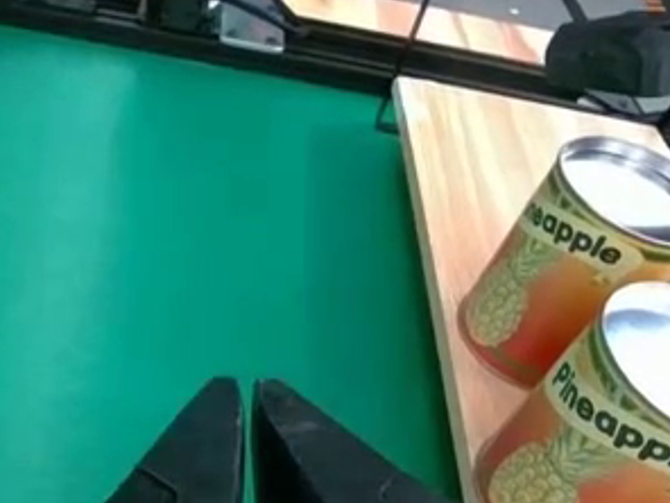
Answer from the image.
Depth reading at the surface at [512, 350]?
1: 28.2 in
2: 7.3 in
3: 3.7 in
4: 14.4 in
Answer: 4
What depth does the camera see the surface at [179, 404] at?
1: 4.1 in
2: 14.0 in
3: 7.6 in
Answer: 2
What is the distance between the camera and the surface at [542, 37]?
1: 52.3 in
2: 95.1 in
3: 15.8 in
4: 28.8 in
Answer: 4
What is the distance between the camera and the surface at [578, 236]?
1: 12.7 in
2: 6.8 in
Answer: 1
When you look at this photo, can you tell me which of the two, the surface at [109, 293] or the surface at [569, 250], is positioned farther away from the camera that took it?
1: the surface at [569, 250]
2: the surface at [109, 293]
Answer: 2
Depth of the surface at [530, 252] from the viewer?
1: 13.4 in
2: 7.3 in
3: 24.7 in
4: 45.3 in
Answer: 1
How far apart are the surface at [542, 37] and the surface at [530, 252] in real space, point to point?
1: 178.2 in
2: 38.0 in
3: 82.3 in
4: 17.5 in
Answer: 4
